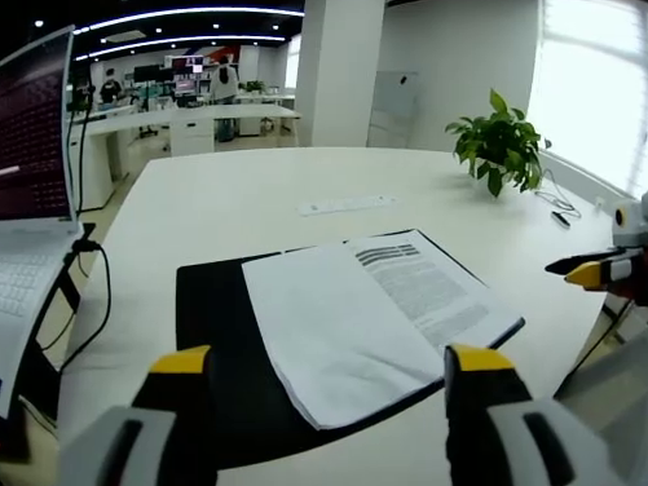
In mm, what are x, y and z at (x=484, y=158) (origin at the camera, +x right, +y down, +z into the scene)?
(565, -291, 806)

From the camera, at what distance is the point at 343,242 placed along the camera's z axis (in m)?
0.512

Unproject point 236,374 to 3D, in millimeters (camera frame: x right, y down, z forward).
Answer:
(-98, 148, 270)

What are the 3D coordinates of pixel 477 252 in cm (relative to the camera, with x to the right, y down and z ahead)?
(33.6, 2.5, 53.1)

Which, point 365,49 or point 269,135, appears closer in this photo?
point 365,49

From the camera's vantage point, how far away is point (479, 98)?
7.088 feet

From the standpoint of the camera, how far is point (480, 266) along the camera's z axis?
0.485 metres

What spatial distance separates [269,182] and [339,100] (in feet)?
8.048

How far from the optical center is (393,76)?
9.900ft

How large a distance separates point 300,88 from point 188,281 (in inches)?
121.93

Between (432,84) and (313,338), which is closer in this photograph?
(313,338)

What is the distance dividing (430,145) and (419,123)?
0.314 metres

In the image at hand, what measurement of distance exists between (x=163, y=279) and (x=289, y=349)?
0.235 m

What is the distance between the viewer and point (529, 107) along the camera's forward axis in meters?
1.746

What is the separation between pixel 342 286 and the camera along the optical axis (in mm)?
408

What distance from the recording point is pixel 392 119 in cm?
331.9

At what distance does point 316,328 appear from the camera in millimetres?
336

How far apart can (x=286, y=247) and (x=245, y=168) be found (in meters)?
0.472

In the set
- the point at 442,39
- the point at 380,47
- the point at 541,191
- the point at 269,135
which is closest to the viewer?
the point at 541,191

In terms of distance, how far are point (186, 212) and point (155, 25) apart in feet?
21.055

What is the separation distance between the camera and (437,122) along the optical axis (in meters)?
2.712

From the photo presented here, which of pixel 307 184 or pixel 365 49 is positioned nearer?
pixel 307 184

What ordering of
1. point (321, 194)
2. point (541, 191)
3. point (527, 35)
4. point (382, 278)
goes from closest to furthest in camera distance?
point (382, 278) < point (321, 194) < point (541, 191) < point (527, 35)
